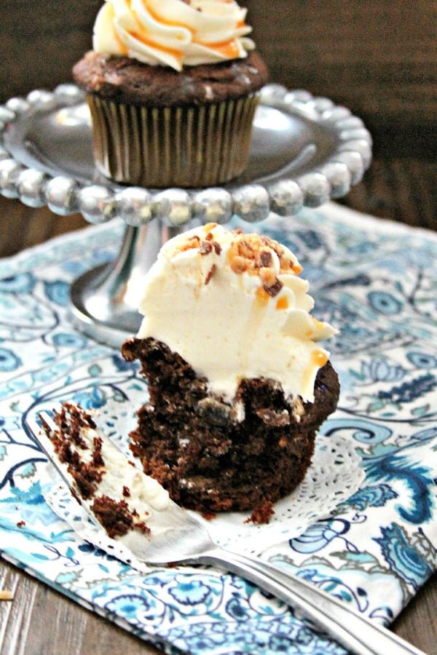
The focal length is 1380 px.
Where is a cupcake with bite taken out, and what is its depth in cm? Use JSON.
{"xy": [229, 372], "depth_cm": 44.7}
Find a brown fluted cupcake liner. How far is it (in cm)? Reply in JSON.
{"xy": [172, 142], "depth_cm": 54.8}
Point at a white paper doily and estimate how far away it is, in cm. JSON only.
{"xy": [233, 526], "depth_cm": 44.5}
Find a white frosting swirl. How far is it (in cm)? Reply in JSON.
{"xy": [235, 311], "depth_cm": 44.1}
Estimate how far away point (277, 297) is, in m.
0.437
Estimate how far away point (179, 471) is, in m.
0.455
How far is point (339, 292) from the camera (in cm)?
61.4
